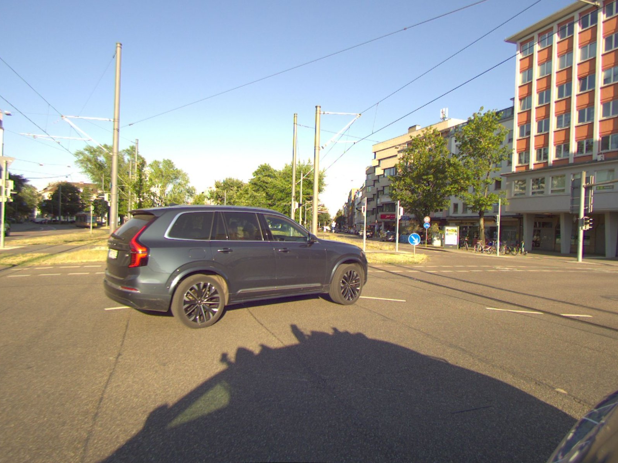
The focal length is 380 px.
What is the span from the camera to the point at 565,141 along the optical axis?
125 feet

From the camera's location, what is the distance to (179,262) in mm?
5098

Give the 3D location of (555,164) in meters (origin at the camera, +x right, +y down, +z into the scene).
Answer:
(23.47, -6.16, 38.14)

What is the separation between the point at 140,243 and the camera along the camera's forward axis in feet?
16.3

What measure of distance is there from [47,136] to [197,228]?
19460 mm

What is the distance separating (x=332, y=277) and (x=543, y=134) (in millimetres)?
41821

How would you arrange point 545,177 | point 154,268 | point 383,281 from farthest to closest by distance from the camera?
1. point 545,177
2. point 383,281
3. point 154,268

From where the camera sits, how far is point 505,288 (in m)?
10.3

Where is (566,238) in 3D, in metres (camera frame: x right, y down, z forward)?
(25.60, 0.65, 40.02)

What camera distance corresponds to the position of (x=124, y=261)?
192 inches

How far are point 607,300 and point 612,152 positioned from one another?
32735 mm

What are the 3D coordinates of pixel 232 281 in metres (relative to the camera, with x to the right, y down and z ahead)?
(-1.14, 0.72, 5.66)

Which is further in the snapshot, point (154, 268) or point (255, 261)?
point (255, 261)

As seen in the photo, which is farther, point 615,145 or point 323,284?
point 615,145

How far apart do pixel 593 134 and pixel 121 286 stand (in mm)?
42705

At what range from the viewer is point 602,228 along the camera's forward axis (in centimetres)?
4103

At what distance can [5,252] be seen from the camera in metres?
16.1

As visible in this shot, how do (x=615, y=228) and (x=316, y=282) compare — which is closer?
(x=316, y=282)

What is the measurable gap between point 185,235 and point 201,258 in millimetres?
415

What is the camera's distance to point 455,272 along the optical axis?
13.7 meters

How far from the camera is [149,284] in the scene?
4.91 m

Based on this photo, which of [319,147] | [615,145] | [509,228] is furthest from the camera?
[509,228]

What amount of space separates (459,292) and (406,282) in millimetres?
1536
